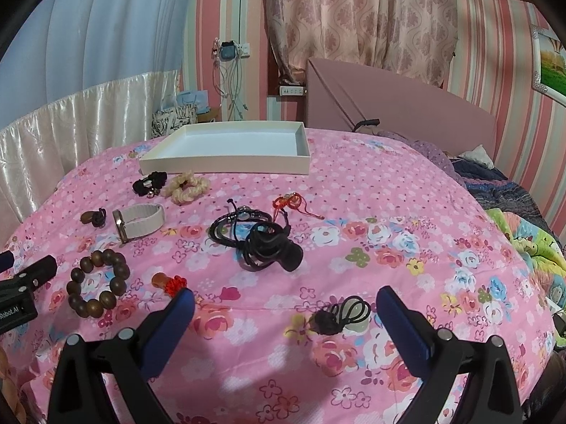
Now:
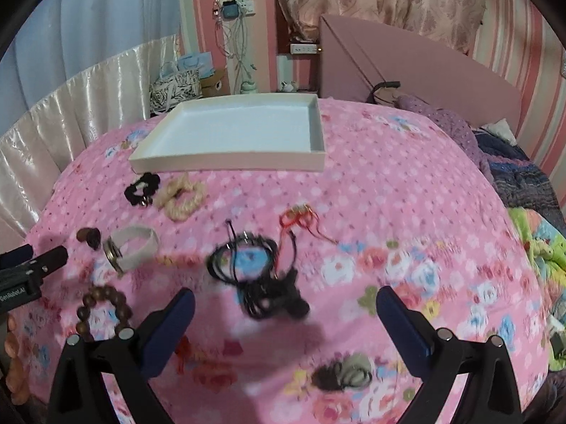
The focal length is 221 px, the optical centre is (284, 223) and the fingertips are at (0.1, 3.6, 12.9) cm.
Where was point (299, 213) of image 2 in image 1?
[289, 198]
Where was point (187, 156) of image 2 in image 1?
[193, 157]
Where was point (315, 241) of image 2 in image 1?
[304, 217]
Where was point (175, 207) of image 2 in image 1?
[182, 193]
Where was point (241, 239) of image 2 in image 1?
[240, 212]
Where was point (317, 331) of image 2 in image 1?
[311, 279]
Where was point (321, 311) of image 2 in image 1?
[313, 265]
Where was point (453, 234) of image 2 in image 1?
[427, 215]
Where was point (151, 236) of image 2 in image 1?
[158, 210]
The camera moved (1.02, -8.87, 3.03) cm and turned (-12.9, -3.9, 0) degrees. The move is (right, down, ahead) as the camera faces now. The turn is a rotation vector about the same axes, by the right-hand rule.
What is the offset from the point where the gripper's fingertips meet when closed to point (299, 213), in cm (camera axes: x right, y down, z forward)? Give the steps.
Match in image 1: (289, 198)
Lens distortion: small
Corrected for the turn = (289, 198) rotated by (12.9, 3.9, 0) degrees = (305, 145)
Disparity in y = 145 - 213 = -68 px
Pixels from centre = 145 - 223 = -78 px
Depth = (focal length * move down - pixels from centre * move ahead) / disparity = (221 * (-8.87) - (-78) * 3.03) / (-68) = (-1960.27 - (-236.34)) / (-68) = -1723.93 / (-68) = 25.4 cm
Right of the camera = (x - centre x) * depth / focal length = (299 - 284) * 25.4 / 221 = 1.7 cm
Down from the camera = (y - centre y) * depth / focal length = (213 - 223) * 25.4 / 221 = -1.1 cm
Offset = (right, down, depth) - fingertips = (1.7, -1.1, 25.4) - (0.1, 3.6, 12.9) = (1.6, -4.7, 12.5) cm
Between the fingers? no
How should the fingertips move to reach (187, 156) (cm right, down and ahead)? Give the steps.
Match in image 1: (193, 157)
Lens distortion: significant, but it mostly cancels in the depth
Corrected for the turn = (193, 157) rotated by (12.9, 3.9, 0) degrees = (202, 101)
Disparity in y = 101 - 156 = -55 px
Pixels from centre = 101 - 223 = -122 px
Depth = (focal length * move down - pixels from centre * move ahead) / disparity = (221 * (-8.87) - (-122) * 3.03) / (-55) = (-1960.27 - (-369.66)) / (-55) = -1590.61 / (-55) = 28.9 cm
Right of the camera: about -14.2 cm
Down from the camera: about -9.8 cm
Offset = (right, down, depth) - fingertips = (-14.2, -9.8, 28.9) - (0.1, 3.6, 12.9) = (-14.3, -13.4, 16.0) cm
Between the fingers? no
